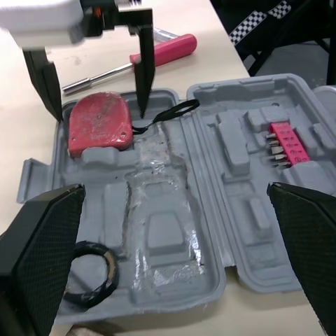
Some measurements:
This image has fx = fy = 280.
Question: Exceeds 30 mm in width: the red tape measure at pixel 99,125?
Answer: yes

